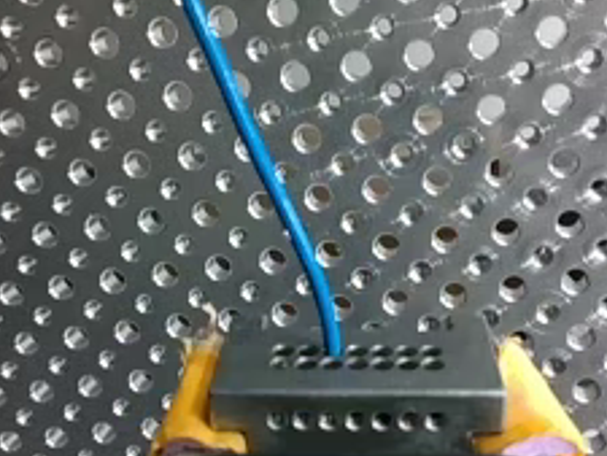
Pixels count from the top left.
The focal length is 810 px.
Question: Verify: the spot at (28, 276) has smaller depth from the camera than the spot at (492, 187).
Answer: No.

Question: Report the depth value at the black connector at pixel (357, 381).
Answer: 11.3 centimeters.

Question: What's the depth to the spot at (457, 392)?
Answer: 11.0 centimeters.

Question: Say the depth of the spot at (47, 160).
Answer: 28.6 centimeters.

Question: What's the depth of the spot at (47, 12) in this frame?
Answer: 27.1 centimeters.

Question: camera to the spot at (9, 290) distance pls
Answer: 30.7 centimeters.

